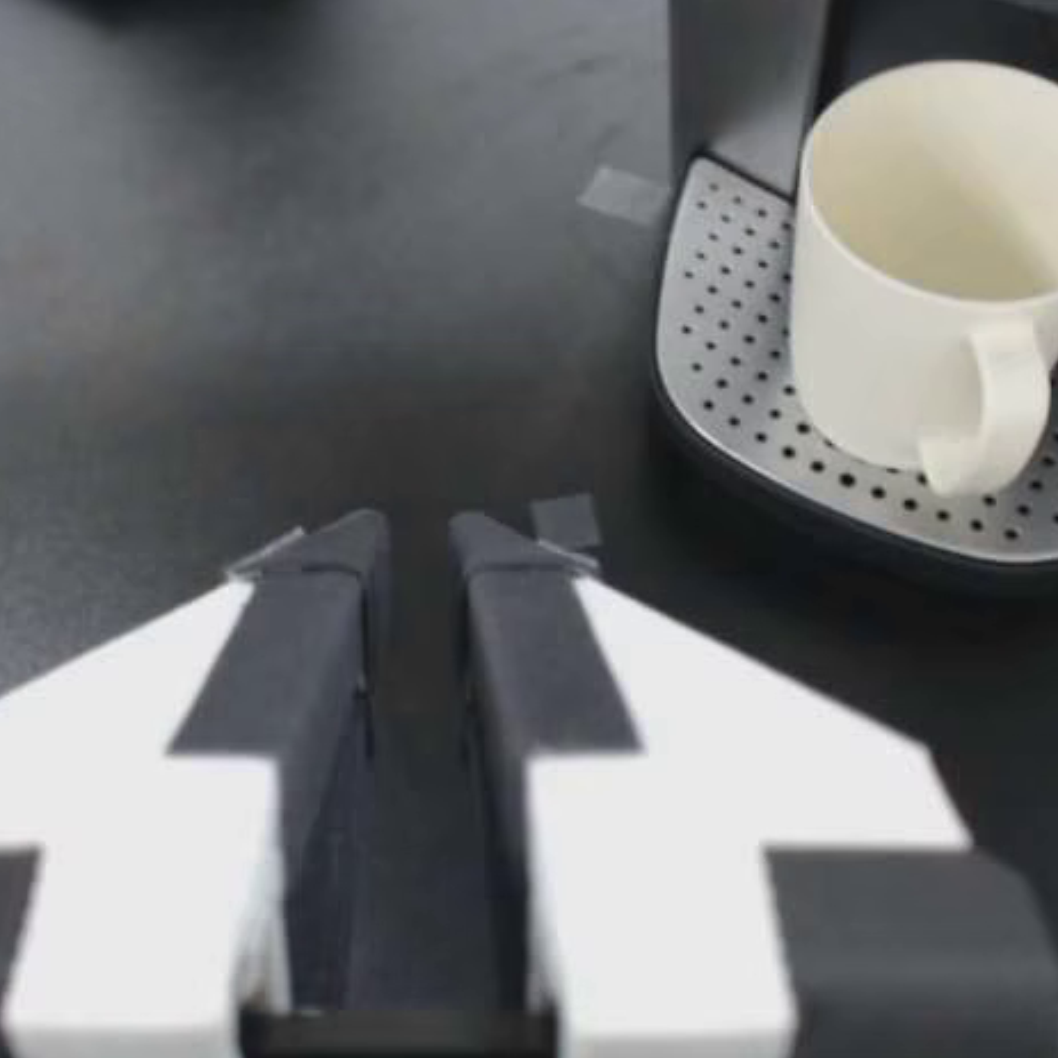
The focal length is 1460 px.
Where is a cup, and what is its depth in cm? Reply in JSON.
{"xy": [938, 261], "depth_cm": 42.0}
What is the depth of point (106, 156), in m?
0.548
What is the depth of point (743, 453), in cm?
42.0
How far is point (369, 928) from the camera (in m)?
0.397
